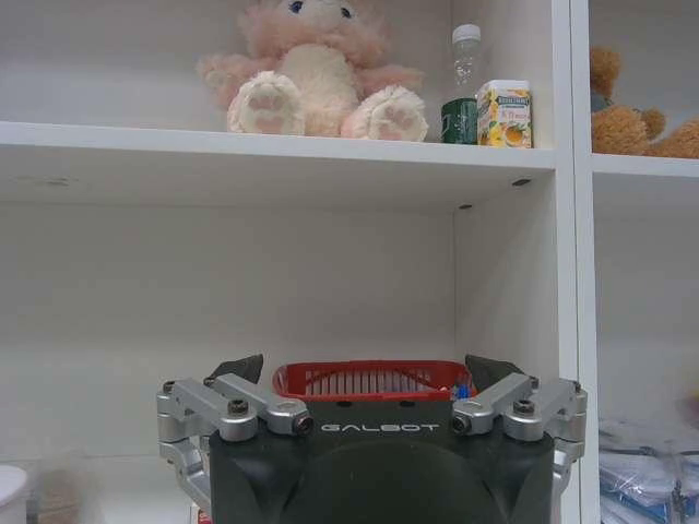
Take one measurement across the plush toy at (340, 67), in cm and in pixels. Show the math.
Actual size ≈ 24.5 cm
Edge pixels: (200, 61), (418, 71)
Apparent size = sqrt((418 - 200)^2 + (71 - 61)^2) = 218 px
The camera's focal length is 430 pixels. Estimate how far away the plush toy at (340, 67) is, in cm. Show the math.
Distance = focal length * actual size / apparent size = 430 * 24.5 / 218 = 48.3 cm
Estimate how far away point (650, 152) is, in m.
0.498
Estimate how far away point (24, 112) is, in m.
0.547
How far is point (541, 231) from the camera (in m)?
0.411
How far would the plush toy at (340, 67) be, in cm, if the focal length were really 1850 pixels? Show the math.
Distance = focal length * actual size / apparent size = 1850 * 24.5 / 218 = 207.9 cm
